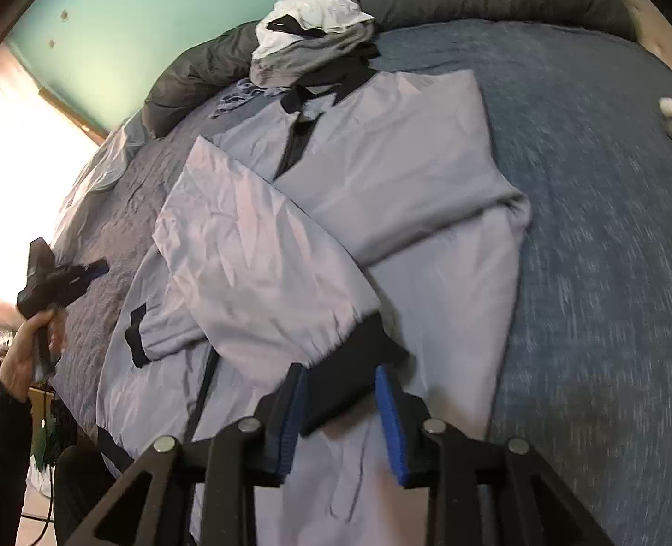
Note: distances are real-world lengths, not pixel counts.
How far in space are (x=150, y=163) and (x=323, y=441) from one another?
3.242 feet

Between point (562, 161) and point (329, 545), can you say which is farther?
point (562, 161)

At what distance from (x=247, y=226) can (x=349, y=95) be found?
24.5cm

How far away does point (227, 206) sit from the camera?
0.343m

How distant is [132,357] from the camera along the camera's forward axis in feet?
0.924

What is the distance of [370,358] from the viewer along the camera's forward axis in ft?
0.538

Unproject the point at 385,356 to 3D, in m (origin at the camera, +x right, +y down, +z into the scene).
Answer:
(0.030, 0.050, 0.166)

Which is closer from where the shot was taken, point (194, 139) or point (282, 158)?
point (282, 158)

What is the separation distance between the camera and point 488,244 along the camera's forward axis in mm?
185

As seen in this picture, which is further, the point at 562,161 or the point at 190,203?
the point at 190,203

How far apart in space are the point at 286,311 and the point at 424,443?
6.50 inches

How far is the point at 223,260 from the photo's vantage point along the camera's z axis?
303 mm

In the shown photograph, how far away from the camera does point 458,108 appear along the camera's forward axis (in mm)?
249

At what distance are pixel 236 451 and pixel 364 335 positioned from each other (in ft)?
0.402

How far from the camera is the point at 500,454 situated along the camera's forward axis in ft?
0.200

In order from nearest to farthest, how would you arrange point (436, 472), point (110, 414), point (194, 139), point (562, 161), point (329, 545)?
point (436, 472)
point (329, 545)
point (562, 161)
point (110, 414)
point (194, 139)

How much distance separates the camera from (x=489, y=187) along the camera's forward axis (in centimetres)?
19.8

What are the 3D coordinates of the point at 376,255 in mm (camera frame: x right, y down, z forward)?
(31, -14, 221)

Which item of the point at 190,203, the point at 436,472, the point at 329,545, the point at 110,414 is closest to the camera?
the point at 436,472

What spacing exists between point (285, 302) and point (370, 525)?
0.179 m

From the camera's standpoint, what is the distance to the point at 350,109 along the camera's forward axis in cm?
34.2

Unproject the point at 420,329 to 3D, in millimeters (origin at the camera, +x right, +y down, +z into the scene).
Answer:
(57, 37, 182)

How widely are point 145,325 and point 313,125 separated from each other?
0.338 m
